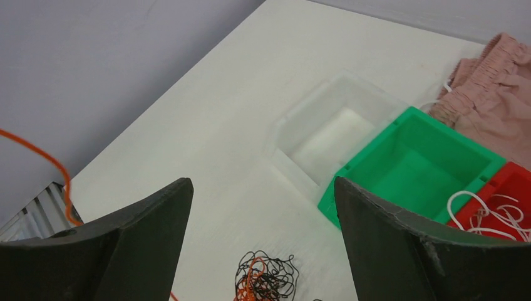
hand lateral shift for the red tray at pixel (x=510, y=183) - right 27 centimeters
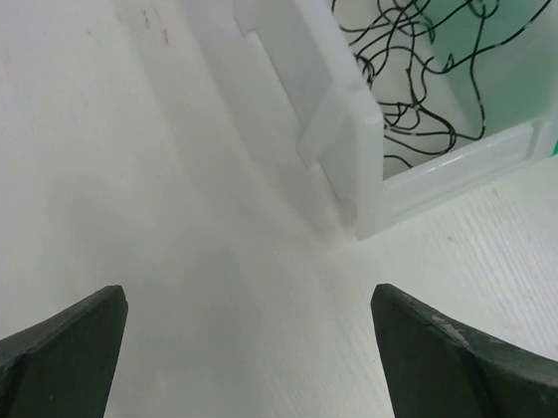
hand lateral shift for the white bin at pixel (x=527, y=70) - right 14 centimeters
